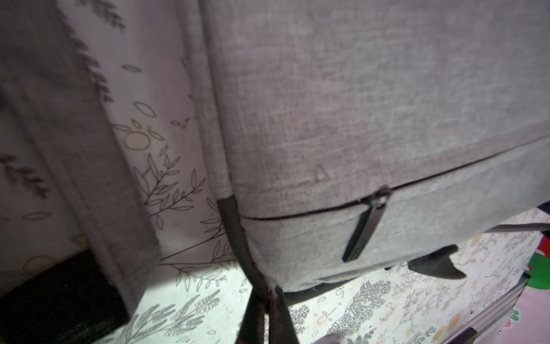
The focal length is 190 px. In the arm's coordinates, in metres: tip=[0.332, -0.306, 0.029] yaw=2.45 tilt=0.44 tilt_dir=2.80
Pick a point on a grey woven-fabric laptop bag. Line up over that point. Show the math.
Grey woven-fabric laptop bag: pixel (373, 110)
Going straight down, the gripper lands at: (261, 261)
Gap right in the picture: about 0.025 m
Gap up in the picture: about 0.076 m
Picture right, in the arm's axes = (cos(yaw), sin(yaw)) = (cos(2.45), sin(2.45)) = (-0.770, 0.638)
Picture up, in the arm's axes = (-sin(yaw), cos(yaw)) = (-0.638, -0.770)
Move = gap right * picture right + gap up * picture up = 0.025 * (-0.770, 0.638) + 0.076 * (-0.638, -0.770) = (-0.068, -0.043) m
Target = tip + move = (0.332, -0.306) + (-0.068, -0.043) = (0.264, -0.349) m
Length of the move = sqrt((-0.068)^2 + (-0.043)^2) = 0.080 m
Lined up before the move (within 0.02 m)? 0.080 >= 0.02, so no
